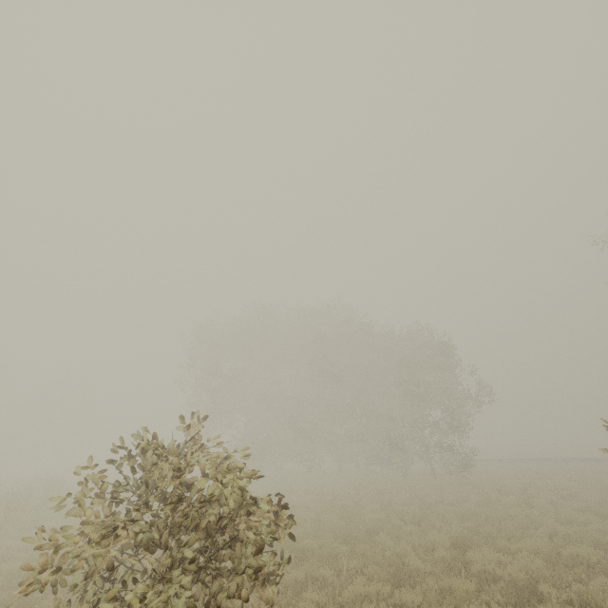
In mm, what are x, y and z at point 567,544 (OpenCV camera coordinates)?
(7757, 7086, 8945)

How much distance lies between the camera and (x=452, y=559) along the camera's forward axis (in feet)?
26.2

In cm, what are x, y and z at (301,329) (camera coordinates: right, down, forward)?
(-27, 285, 3444)

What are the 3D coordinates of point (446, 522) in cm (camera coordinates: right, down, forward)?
(556, 854, 1191)

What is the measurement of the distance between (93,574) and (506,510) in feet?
53.6

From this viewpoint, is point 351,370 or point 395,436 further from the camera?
point 351,370

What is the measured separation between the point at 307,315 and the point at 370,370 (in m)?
8.42

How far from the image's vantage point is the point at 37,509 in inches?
587

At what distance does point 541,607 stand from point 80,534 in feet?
27.9

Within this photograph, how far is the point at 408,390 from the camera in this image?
22203mm

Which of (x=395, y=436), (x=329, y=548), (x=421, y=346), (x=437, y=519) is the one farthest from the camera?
(x=421, y=346)

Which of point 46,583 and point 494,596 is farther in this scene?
point 494,596

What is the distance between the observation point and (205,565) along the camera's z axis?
13.5 ft

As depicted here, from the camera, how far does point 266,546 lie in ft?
36.4

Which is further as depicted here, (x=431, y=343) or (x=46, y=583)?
(x=431, y=343)

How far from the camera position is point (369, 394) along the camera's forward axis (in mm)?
25750

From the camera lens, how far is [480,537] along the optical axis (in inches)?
384

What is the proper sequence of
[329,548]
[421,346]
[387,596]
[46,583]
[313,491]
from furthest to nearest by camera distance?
[421,346], [313,491], [329,548], [387,596], [46,583]
